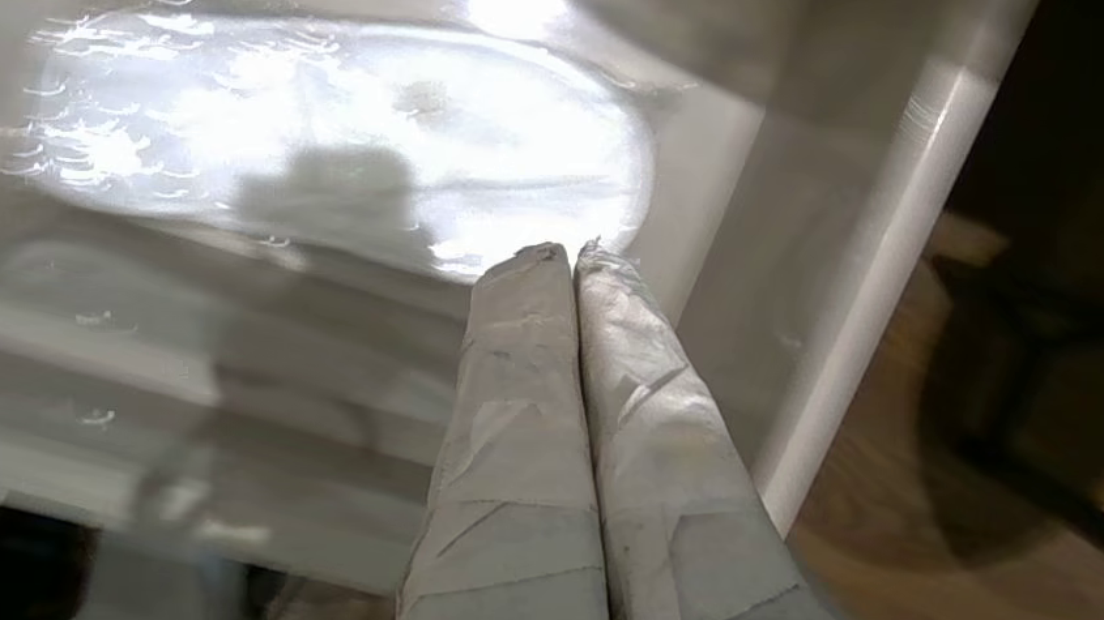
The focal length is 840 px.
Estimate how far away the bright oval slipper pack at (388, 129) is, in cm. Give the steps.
Actual span: about 27.7 cm
Edges: (31, 43), (649, 192)
Span in the image = sqrt((649 - 31)^2 + (192 - 43)^2) = 636 px
Distance from the camera = focal length * actual span / span in the image = 840 * 27.7 / 636 = 36.6 cm
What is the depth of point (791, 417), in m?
0.308
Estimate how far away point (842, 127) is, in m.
0.329
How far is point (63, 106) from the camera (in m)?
0.358
